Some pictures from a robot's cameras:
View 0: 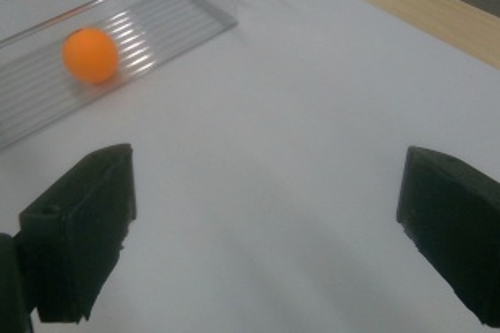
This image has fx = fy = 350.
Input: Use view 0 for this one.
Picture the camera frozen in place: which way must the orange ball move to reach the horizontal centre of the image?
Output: right
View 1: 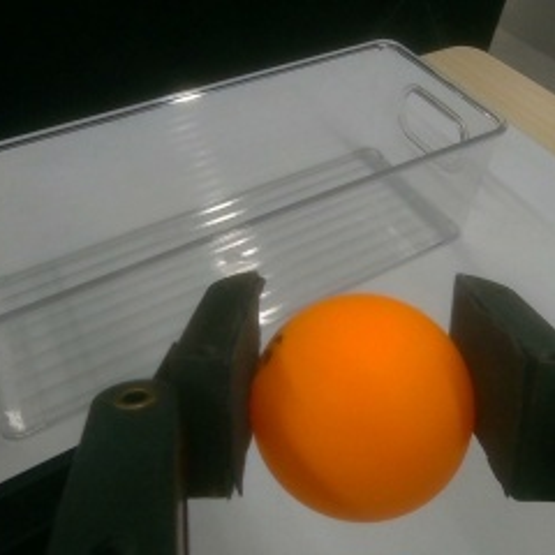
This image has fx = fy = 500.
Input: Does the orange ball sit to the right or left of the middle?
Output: right
